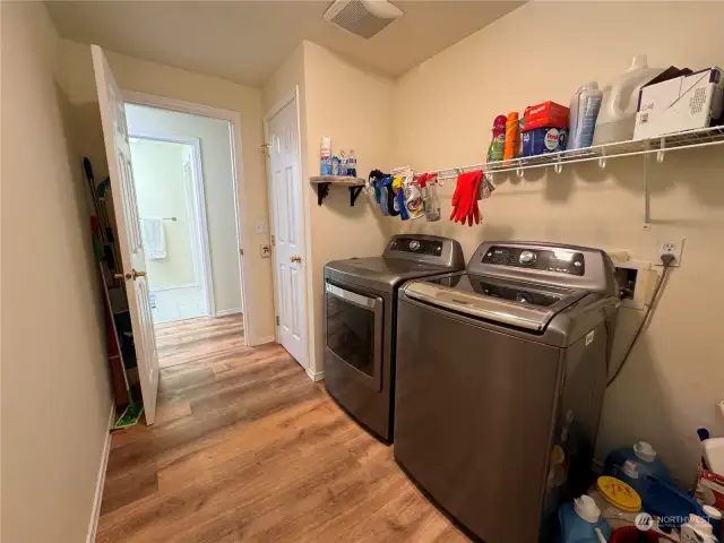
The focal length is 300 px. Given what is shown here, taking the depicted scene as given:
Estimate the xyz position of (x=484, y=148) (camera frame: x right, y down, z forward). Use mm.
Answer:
(736, -736, 1804)

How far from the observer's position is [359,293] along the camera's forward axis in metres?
1.66

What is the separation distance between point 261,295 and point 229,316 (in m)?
1.26

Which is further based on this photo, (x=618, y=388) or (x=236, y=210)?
(x=236, y=210)

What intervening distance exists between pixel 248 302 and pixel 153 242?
299 centimetres

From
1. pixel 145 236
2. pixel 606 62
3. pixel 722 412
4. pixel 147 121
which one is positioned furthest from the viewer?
pixel 145 236

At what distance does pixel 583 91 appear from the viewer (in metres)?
1.21

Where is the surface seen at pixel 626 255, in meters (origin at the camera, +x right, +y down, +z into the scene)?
(1.14, -0.07, 1.29)

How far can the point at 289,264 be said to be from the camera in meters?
2.49

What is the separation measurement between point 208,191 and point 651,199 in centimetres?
389

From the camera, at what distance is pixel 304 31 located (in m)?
1.81

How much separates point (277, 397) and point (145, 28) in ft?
7.98

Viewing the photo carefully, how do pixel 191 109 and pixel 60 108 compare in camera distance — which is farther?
pixel 191 109

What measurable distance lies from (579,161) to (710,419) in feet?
3.68

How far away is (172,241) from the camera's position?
485 centimetres

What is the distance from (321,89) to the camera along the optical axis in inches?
78.5

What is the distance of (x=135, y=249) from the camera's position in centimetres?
183

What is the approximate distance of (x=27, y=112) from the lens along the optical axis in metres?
1.09

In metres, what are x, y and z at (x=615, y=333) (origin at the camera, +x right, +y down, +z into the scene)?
(1.14, 0.28, 1.35)

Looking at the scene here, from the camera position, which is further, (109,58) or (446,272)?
(109,58)

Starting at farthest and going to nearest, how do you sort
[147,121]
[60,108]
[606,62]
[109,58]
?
[147,121], [109,58], [60,108], [606,62]

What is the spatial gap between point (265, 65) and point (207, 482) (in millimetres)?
2646

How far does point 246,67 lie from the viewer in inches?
88.6
